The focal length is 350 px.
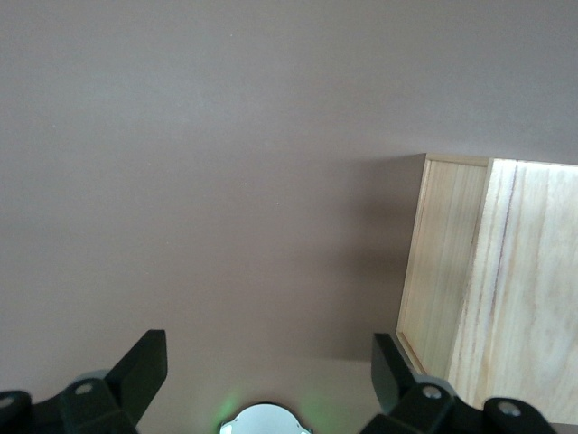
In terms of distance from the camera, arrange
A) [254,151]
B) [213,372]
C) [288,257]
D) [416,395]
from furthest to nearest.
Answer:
[213,372] > [288,257] > [254,151] > [416,395]

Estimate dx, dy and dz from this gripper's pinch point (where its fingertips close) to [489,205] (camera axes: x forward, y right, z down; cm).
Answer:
(24.7, 24.4, -8.0)

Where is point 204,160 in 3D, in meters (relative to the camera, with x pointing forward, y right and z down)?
(0.612, -0.153, -0.106)

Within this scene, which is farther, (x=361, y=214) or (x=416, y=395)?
(x=361, y=214)

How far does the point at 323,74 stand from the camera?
58.3cm

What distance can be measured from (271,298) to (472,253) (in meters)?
0.369

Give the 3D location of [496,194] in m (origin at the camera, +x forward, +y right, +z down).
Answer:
(0.409, 0.241, -0.031)

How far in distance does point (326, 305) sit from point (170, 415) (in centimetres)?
40.2

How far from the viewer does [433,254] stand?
0.554 m

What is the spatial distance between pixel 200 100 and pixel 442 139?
42.1 cm

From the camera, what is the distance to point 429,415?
9.5 centimetres

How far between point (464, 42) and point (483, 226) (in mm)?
344

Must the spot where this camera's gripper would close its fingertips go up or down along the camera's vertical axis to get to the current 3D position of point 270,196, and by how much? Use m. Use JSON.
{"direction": "up", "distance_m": 0.105}

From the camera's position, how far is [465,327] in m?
0.445

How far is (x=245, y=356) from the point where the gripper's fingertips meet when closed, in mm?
571

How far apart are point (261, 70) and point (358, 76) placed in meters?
0.163

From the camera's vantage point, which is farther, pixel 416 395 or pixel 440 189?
pixel 440 189

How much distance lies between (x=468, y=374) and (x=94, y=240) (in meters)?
0.647

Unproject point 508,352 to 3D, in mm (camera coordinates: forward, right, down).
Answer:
(452, 283, 171)

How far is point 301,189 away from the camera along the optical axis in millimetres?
623

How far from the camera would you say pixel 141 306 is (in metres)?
0.669

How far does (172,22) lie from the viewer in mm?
567

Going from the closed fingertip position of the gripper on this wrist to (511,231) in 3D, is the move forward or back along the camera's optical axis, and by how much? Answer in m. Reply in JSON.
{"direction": "forward", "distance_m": 0.254}

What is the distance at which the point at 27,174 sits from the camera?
617 mm

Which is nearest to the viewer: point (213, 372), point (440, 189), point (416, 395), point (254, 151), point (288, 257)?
point (416, 395)

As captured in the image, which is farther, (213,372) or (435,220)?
(213,372)

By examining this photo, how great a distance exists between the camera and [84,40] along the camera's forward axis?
57.2cm
